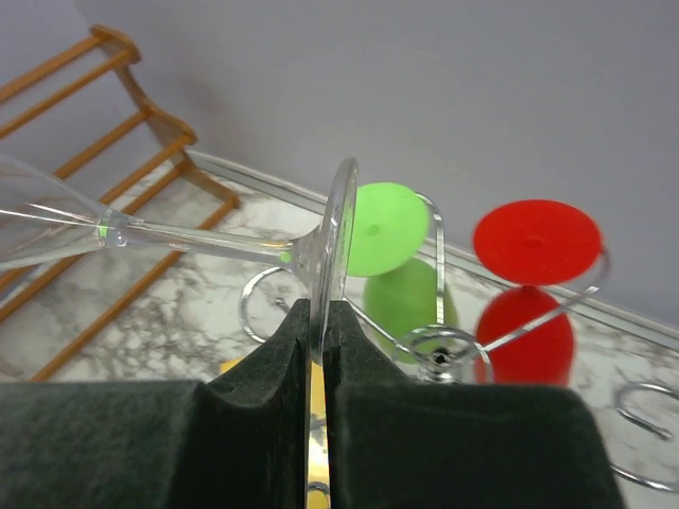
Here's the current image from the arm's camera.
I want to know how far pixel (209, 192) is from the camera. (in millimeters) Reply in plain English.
The range from the camera to pixel (209, 192) is 816 mm.

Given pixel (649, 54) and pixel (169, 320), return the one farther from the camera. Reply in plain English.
Given pixel (649, 54) and pixel (169, 320), the farther one from the lens is pixel (169, 320).

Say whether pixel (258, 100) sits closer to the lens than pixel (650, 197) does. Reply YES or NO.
NO.

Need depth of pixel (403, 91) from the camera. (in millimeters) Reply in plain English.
The depth of pixel (403, 91) is 503 mm.

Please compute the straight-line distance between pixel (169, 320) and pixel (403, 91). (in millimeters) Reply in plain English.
The vector from pixel (169, 320) to pixel (403, 91) has a length of 488 mm.

